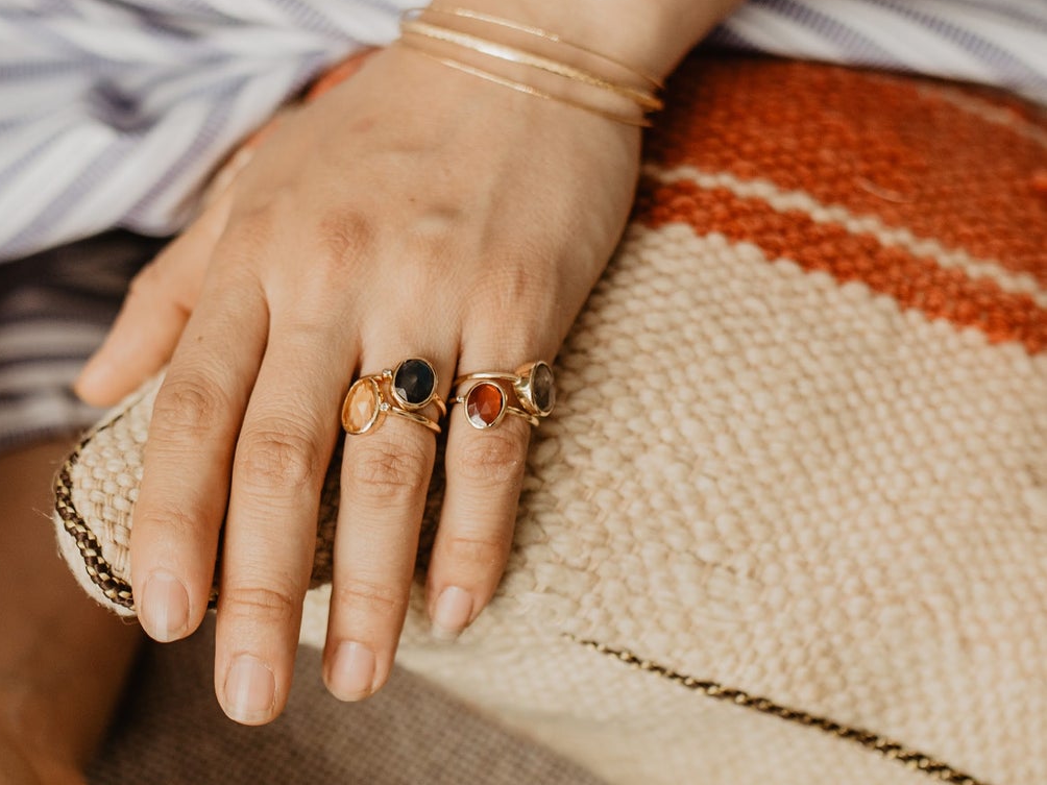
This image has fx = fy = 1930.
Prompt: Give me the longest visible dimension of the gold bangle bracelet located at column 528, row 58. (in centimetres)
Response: The maximum extent of the gold bangle bracelet located at column 528, row 58 is roughly 6.2 centimetres.

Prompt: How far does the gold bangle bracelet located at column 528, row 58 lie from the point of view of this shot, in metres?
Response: The gold bangle bracelet located at column 528, row 58 has a depth from the camera of 0.437 metres.

